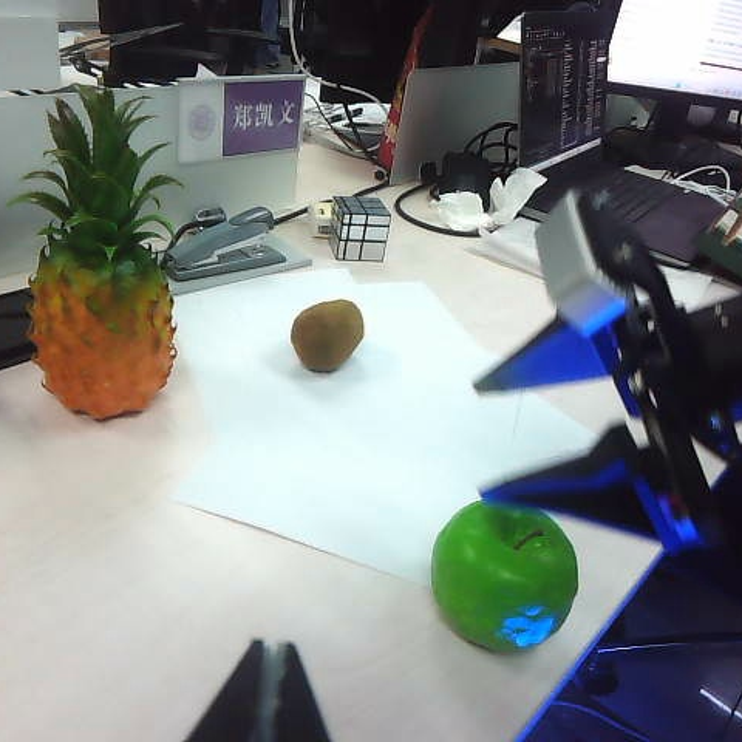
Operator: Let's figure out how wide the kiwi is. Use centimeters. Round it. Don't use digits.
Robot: six centimetres
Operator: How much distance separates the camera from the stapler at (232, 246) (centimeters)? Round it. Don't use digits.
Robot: seventy-four centimetres
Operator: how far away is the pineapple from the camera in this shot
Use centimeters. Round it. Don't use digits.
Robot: forty-seven centimetres
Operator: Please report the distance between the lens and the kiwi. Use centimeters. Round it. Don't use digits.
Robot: fifty-nine centimetres
